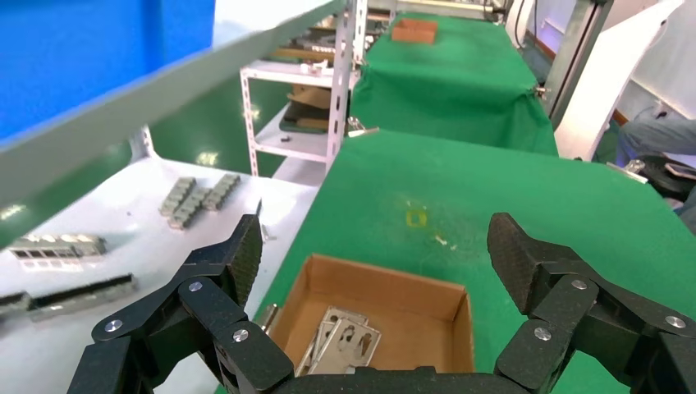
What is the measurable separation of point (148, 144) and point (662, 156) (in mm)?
2059

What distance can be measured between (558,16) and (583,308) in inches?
201.59

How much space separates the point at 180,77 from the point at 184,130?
7.888 ft

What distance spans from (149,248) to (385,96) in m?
0.877

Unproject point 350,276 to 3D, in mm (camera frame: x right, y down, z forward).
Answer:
(1, 83, 396)

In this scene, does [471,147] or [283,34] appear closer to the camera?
[283,34]

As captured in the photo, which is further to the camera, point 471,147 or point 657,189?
point 657,189

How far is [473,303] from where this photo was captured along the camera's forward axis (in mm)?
430

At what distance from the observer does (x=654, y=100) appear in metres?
2.698

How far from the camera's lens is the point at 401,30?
1.455 meters

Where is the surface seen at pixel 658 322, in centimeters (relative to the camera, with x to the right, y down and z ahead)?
(8.0, 3.1, 9.1)

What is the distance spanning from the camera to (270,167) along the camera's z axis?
2.078m

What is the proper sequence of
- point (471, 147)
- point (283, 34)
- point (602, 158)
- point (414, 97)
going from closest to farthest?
1. point (283, 34)
2. point (471, 147)
3. point (414, 97)
4. point (602, 158)

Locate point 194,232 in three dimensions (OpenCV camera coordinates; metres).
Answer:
(-0.278, 0.057, 0.643)

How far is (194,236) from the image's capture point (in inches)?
25.02

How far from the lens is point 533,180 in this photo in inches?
25.43

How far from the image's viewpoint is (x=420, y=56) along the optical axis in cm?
130.2

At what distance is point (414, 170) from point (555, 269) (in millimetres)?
537

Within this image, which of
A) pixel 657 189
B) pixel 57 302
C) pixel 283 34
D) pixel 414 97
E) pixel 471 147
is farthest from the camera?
pixel 657 189

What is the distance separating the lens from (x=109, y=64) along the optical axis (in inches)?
6.08

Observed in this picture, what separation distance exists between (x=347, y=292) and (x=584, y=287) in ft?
1.070

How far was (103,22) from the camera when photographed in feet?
0.476

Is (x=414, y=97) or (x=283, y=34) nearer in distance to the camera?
(x=283, y=34)
